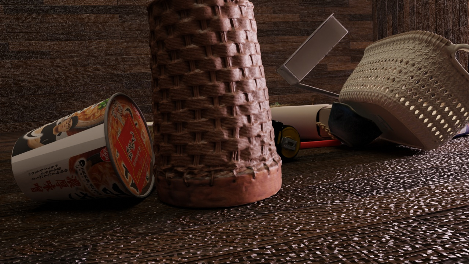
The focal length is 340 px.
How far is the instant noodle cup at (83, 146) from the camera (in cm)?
39.5
